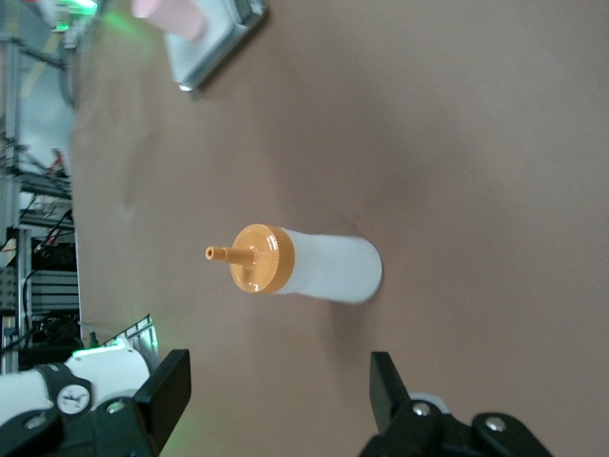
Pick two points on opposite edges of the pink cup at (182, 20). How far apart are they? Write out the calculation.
Real size ≈ 9.2 cm
Edges: (147, 20), (206, 20)
Size in pixels = 206 − 147 = 59 px
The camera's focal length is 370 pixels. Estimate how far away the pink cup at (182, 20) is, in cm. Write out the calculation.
Distance from the camera = focal length × real size ÷ size in pixels = 370 × 9.2 ÷ 59 = 57.7 cm
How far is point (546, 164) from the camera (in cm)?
30.8
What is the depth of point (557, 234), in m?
0.296
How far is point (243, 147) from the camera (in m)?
0.548
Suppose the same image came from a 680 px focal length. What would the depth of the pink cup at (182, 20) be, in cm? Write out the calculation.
Distance from the camera = focal length × real size ÷ size in pixels = 680 × 9.2 ÷ 59 = 106.0 cm
